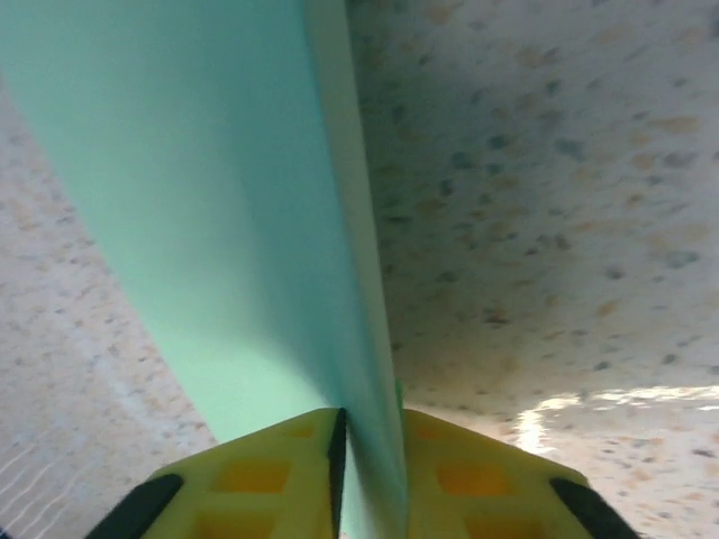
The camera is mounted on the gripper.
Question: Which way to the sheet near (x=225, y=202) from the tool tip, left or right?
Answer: Left.

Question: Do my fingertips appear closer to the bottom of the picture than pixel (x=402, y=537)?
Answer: No.

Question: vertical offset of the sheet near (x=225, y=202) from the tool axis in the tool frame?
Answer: Up by 2 in.

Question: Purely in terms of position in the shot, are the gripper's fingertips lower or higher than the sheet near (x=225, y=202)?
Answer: Lower.

